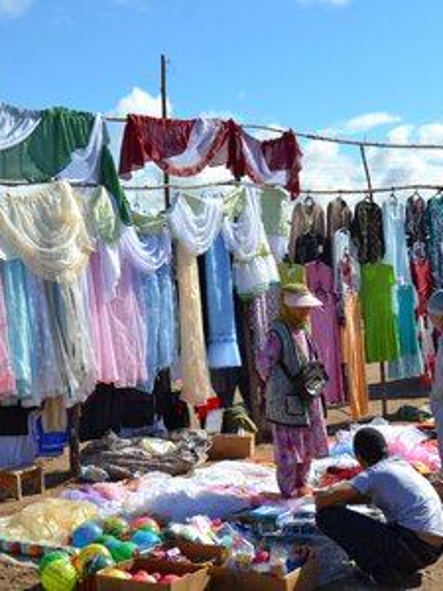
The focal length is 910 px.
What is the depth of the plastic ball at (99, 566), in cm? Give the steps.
Opposite edges: (84, 573), (113, 560)
Actual size ≈ 17.7 cm
Size in the image = √((113 - 84)² + (573 - 560)²) = 32 px
Distance = focal length · actual size / size in the image = 910 · 17.7 / 32 = 503.3 cm
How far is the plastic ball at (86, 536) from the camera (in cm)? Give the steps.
Opposite edges: (70, 541), (102, 528)
Actual size ≈ 22.4 cm
Size in the image = √((102 - 70)² + (541 - 528)²) = 35 px
Distance = focal length · actual size / size in the image = 910 · 22.4 / 35 = 582.4 cm
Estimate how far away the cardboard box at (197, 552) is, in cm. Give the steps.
Opposite edges: (168, 543), (227, 552)
Actual size ≈ 34.3 cm
Size in the image = √((227 - 168)² + (552 - 543)²) = 60 px
Distance = focal length · actual size / size in the image = 910 · 34.3 / 60 = 520.2 cm
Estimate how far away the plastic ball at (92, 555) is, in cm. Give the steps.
Opposite edges: (76, 556), (112, 556)
Actual size ≈ 20.0 cm
Size in the image = 112 - 76 = 36 px
Distance = focal length · actual size / size in the image = 910 · 20.0 / 36 = 505.6 cm
